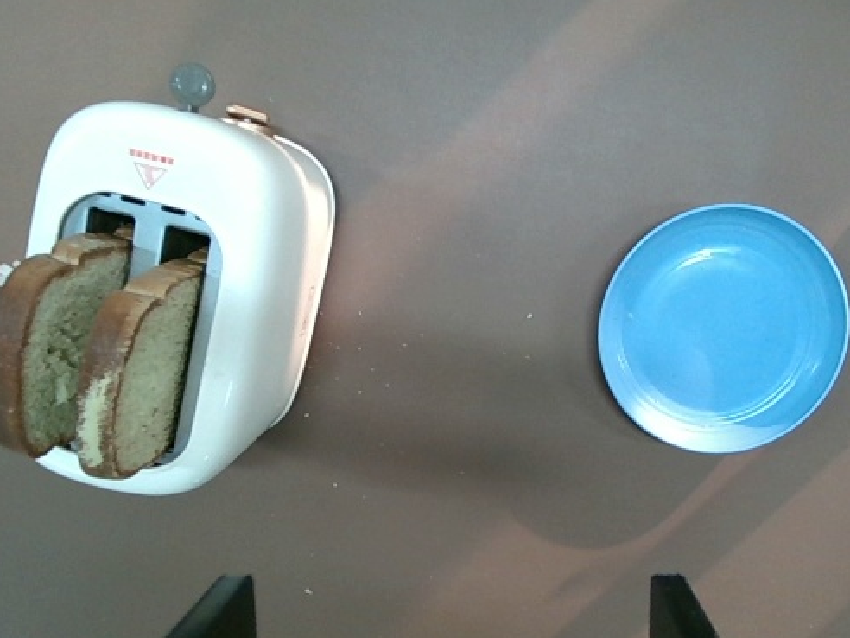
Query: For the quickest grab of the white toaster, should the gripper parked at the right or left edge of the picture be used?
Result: left
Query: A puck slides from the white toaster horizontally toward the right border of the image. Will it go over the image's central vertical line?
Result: yes
